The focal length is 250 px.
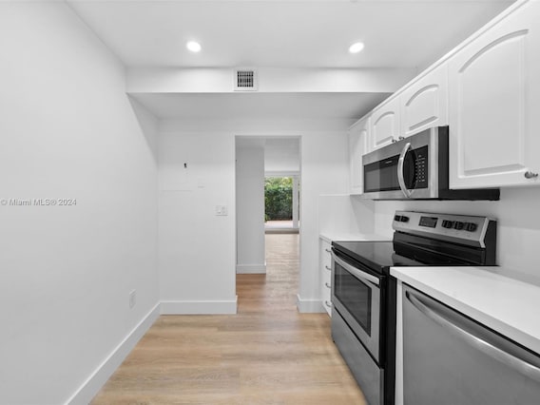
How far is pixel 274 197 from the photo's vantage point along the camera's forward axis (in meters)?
11.5

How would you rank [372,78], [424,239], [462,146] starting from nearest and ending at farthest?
[462,146]
[424,239]
[372,78]

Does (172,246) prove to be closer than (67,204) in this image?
No

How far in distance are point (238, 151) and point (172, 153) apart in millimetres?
1655

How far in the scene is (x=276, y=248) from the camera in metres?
6.51

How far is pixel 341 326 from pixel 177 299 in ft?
5.80

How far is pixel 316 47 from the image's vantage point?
1854 mm

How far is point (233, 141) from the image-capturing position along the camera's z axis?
272cm

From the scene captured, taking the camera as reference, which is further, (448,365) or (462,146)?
(462,146)

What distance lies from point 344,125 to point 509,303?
7.31 feet

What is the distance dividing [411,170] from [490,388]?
1.10 m

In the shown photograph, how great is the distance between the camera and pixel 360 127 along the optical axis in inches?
97.3

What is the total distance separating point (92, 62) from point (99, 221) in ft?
3.48

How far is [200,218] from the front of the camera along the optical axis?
2.73 metres

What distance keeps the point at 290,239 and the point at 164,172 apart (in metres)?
5.85

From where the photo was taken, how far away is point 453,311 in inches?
39.4

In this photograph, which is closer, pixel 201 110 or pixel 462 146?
pixel 462 146

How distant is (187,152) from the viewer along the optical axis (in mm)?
2706

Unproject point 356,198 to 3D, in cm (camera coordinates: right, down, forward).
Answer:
(93, -5, 276)

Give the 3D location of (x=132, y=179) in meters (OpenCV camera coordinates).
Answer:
(-1.21, -0.20, 2.11)

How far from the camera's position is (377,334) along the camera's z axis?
141 centimetres

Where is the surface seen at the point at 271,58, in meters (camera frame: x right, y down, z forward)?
(0.00, -1.15, 1.99)

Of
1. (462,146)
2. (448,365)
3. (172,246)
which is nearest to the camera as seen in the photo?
(448,365)
